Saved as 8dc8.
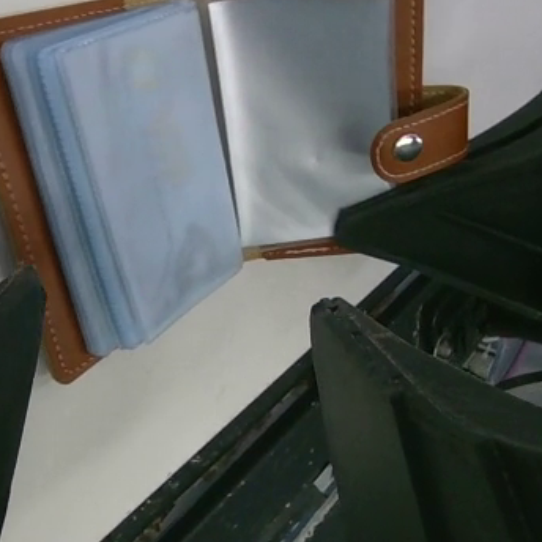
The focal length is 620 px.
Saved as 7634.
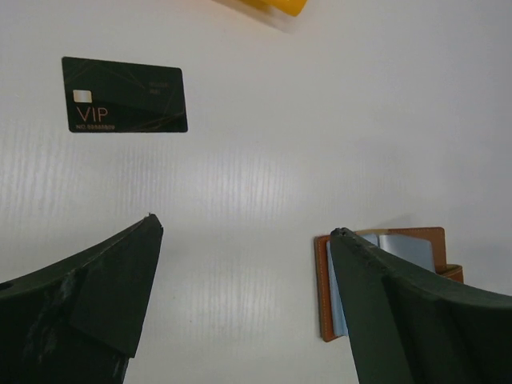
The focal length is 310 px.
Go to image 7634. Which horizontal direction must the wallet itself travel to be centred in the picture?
Left
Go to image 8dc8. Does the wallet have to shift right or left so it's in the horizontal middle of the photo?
Right
